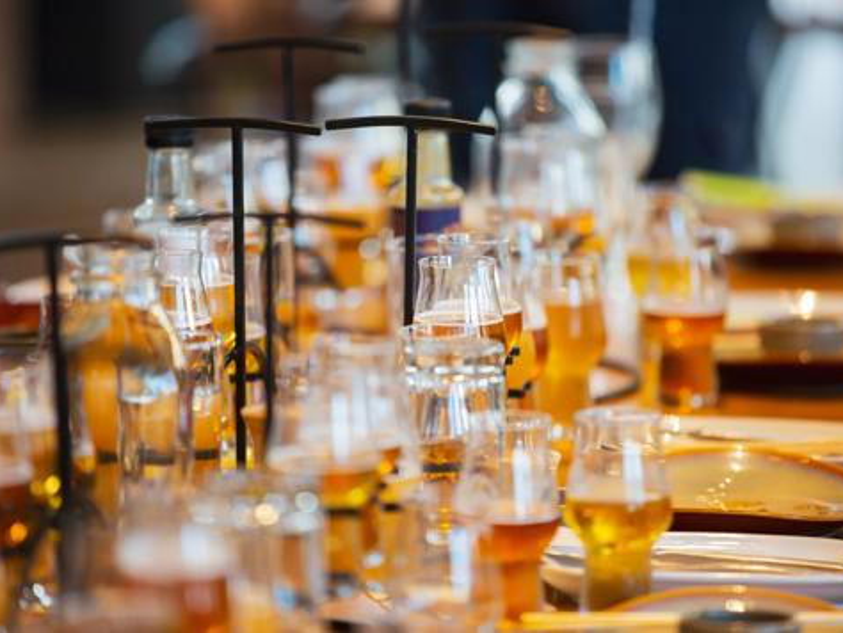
Input: Can you measure the gold plate at pixel <765, 491> to the chopstick at pixel <820, 445>? Answer in metres. Return JSON.
Output: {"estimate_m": 0.1}
Input: camera to the stemmed glass at pixel <340, 457> distance pls
Answer in metres. Return JSON.
Output: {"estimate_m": 1.5}
Input: How far does the camera sit from the gold plate at pixel <765, 491>? Answer in metres. Return JSON.
Output: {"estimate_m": 1.9}
